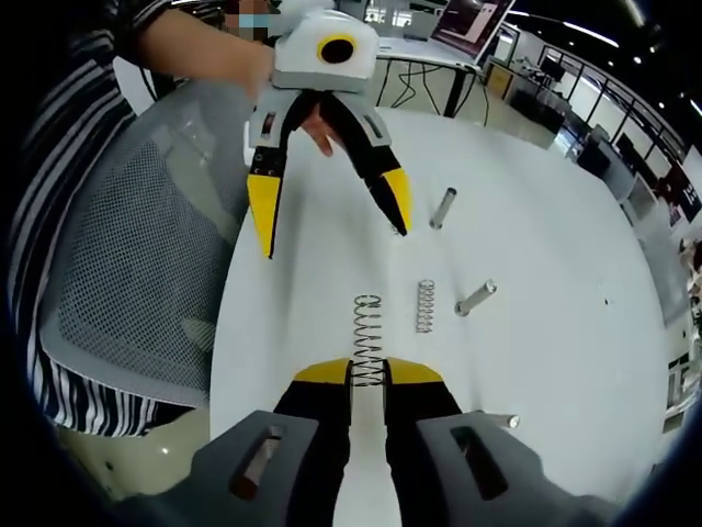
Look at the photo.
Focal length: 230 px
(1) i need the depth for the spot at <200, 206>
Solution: 22.3 centimeters
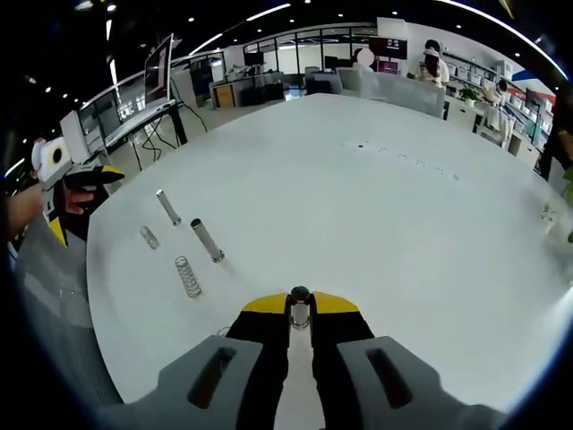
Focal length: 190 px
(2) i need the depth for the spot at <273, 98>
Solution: 453.3 centimeters
